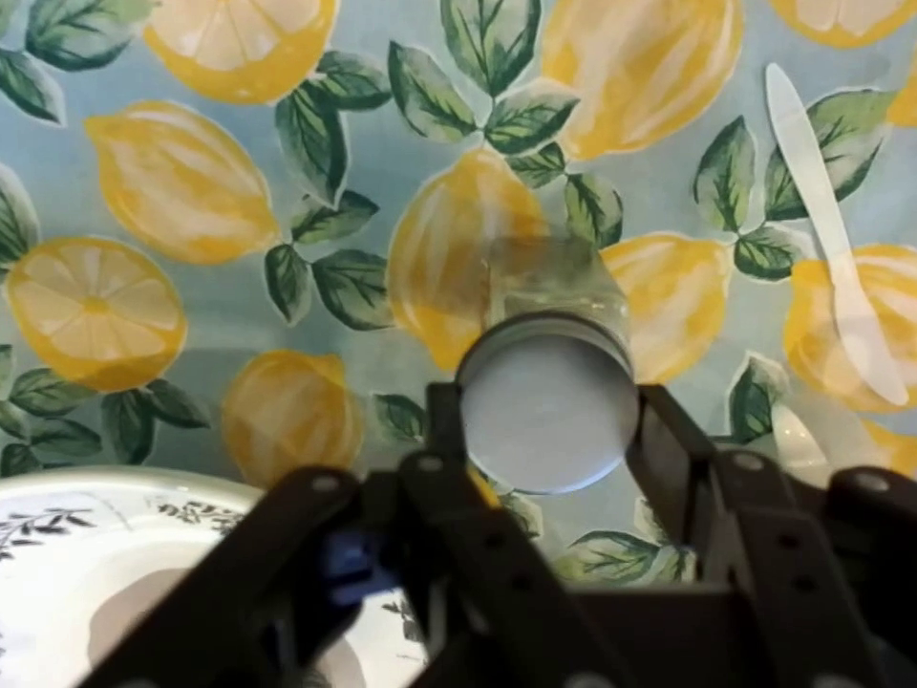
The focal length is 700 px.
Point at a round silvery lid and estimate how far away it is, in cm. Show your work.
Position in the image: (545, 371)
Opposite edges: (536, 314), (562, 492)
Span in pixels = sqrt((562 - 536)**2 + (492 - 314)**2) = 180 px
Actual span ~ 4.4 cm
Distance from the camera = focal length * actual span / span in pixels = 700 * 4.4 / 180 = 17.1 cm
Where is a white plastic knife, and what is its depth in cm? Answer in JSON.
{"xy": [863, 340], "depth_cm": 29.5}
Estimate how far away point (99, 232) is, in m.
0.303
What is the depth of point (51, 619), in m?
0.369
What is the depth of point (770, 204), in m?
0.277
